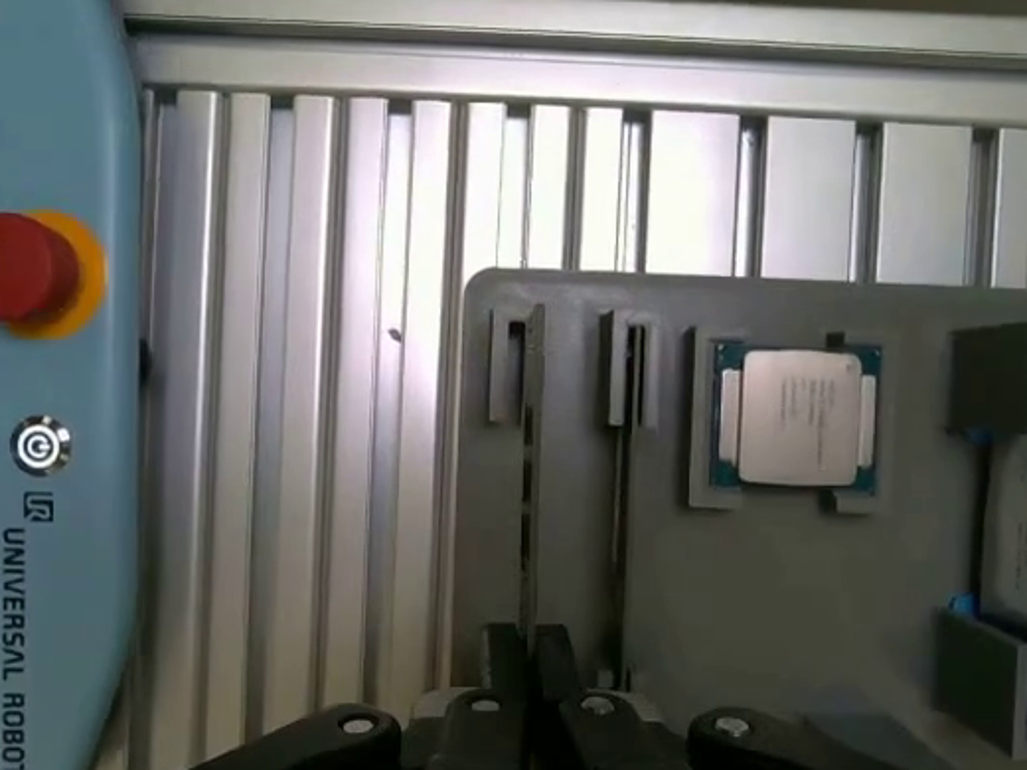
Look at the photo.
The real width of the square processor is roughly 0.052 meters.
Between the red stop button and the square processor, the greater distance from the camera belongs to the square processor.
